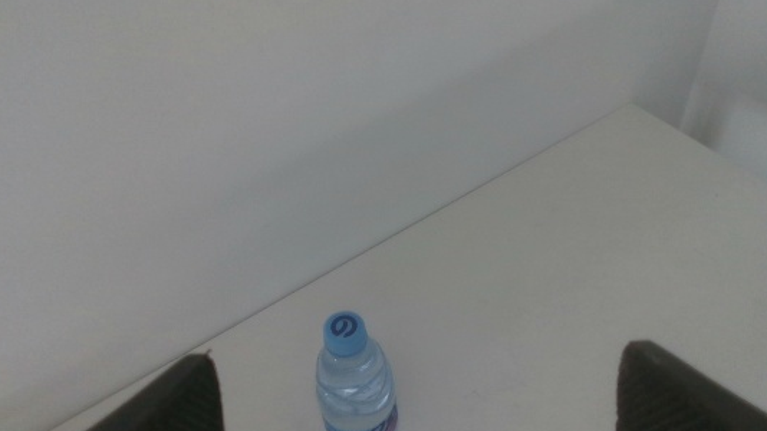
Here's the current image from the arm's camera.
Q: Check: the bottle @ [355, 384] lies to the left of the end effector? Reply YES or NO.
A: YES
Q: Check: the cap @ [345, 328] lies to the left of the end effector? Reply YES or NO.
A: YES
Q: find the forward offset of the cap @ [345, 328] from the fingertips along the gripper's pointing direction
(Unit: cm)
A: Roughly 33.0 cm
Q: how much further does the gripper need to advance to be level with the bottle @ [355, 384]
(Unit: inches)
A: Roughly 12.8 in
